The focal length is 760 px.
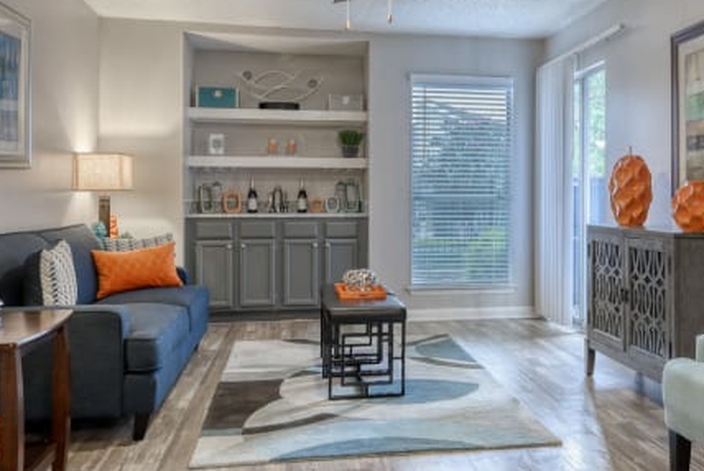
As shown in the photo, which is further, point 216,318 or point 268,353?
point 216,318

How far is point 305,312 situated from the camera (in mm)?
6682

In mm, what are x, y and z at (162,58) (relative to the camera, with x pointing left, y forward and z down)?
(1508, 6345, -1452)

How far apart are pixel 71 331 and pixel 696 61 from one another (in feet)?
11.3

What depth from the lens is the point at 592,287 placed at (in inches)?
179

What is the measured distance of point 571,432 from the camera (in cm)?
348

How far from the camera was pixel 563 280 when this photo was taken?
6032 mm

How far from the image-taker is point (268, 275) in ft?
21.5

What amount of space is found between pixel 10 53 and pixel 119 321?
1.81 metres

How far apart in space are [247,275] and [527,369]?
2.71m

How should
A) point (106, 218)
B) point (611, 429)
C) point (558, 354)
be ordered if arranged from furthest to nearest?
point (106, 218) > point (558, 354) > point (611, 429)

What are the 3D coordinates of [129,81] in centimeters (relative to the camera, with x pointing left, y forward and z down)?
(176, 633, -125)

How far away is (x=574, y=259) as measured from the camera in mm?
6012

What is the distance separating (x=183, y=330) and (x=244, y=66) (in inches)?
136

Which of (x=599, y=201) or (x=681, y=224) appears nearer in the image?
(x=681, y=224)

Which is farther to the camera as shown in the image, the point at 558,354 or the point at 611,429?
the point at 558,354

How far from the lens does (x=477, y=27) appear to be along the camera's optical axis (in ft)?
20.2

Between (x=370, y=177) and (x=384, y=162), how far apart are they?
0.17 metres

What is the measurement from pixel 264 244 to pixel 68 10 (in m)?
2.31

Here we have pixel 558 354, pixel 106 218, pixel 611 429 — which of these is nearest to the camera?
pixel 611 429

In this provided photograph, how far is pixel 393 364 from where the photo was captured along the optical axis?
4830 mm

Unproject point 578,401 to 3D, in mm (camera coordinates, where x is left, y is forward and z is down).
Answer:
(-1212, 3995, 871)

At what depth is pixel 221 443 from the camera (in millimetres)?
3473
